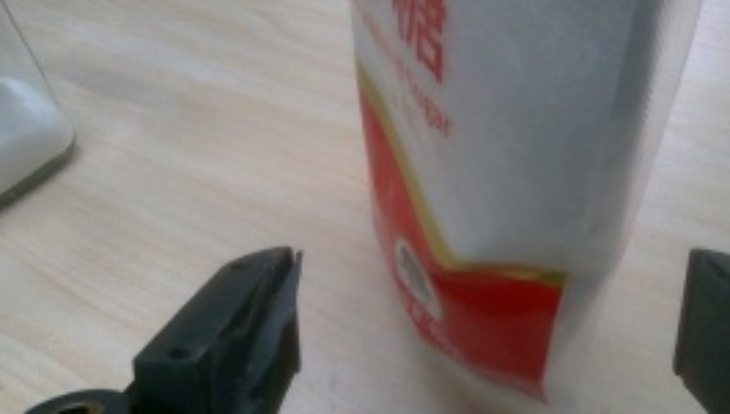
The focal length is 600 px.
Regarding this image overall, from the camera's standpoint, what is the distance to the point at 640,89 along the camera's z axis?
0.247 feet

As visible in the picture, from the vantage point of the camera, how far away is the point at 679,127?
9.24 inches

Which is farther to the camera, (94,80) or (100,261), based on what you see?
(94,80)

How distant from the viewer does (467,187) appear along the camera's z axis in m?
0.103

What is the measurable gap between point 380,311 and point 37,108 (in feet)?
0.517

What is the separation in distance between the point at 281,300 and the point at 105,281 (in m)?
0.142

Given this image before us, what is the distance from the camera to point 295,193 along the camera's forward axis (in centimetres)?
23.3

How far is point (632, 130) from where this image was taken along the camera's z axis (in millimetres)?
79

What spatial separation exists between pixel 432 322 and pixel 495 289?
3.5 cm

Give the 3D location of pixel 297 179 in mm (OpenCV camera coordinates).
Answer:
(-25, -10, 238)

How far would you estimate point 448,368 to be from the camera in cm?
16.9

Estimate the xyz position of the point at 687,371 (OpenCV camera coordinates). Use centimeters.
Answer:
(5.2, 2.7, 8.9)

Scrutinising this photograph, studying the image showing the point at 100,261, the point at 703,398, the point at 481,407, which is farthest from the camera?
the point at 100,261

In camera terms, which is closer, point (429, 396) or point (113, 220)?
point (429, 396)

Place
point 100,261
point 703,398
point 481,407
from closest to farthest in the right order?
point 703,398 → point 481,407 → point 100,261

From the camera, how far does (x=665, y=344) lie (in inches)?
6.52

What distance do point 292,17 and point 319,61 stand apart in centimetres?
5.2

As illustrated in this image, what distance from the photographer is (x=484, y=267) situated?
11.2cm

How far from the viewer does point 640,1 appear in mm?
66

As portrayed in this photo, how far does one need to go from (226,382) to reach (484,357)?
7.9cm

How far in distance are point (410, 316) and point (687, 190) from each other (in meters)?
0.120

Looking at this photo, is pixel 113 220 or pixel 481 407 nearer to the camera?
pixel 481 407

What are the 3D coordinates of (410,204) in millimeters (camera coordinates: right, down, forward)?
(10, 0, 127)
